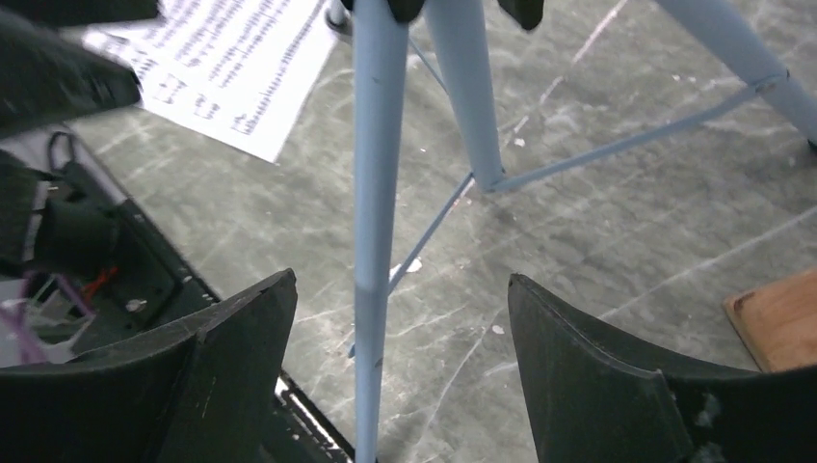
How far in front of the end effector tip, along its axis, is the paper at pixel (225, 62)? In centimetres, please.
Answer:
Approximately 30.8 centimetres
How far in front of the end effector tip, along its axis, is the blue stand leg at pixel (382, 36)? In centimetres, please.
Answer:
Approximately 2.0 centimetres
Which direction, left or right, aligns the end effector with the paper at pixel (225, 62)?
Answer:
Left
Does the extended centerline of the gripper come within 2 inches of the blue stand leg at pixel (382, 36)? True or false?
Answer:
False
